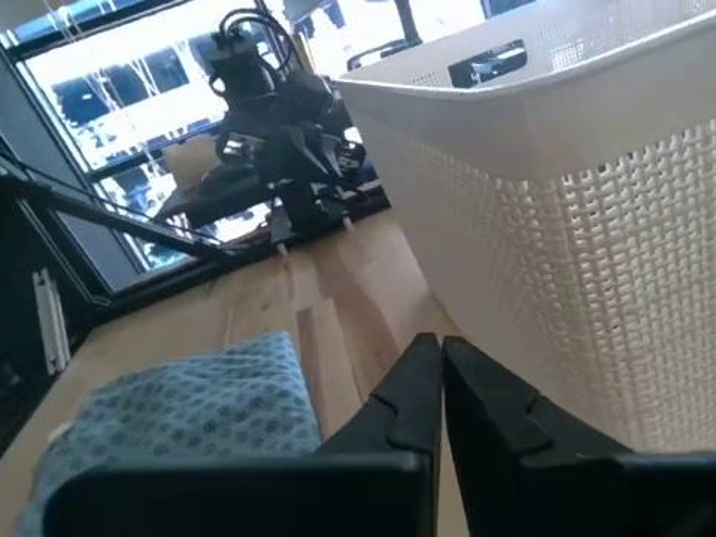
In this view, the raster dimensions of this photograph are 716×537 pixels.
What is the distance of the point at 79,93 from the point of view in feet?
10.855

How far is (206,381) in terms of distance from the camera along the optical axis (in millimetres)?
412

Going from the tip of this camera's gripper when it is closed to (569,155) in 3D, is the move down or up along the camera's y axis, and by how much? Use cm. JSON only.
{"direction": "up", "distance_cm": 4.8}

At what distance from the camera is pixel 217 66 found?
572 mm

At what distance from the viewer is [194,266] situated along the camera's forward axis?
2.590ft

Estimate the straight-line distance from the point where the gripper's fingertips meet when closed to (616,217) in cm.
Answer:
6.7

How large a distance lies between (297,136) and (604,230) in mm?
493

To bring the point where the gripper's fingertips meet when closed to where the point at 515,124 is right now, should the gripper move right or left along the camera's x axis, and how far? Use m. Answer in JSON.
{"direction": "right", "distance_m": 0.021}

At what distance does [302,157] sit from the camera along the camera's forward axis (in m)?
0.582

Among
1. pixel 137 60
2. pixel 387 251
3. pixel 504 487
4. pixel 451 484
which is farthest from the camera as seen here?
pixel 137 60

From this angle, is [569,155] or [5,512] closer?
[569,155]

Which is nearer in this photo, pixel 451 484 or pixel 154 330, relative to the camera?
pixel 451 484

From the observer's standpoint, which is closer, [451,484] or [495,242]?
[495,242]

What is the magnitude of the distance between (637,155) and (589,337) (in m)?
0.062

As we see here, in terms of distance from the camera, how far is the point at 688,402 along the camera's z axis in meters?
0.169

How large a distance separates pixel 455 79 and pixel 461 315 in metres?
0.232

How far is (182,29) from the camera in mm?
3252

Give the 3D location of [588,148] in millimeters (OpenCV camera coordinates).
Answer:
(60, -31, 121)

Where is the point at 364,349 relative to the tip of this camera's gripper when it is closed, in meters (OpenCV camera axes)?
(-0.013, 0.055, 0.333)

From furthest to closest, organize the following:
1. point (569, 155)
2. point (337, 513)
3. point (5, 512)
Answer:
1. point (5, 512)
2. point (569, 155)
3. point (337, 513)

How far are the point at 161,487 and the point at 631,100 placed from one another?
128 millimetres

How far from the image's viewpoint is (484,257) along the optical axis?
20.4cm

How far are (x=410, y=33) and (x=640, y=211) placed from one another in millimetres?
1470

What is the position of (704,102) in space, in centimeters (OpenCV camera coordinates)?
(9.0, -4.3, 11.8)

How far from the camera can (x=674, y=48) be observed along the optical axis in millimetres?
110

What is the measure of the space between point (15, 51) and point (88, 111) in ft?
1.653

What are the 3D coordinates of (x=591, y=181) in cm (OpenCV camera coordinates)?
(6.3, -2.4, 12.6)
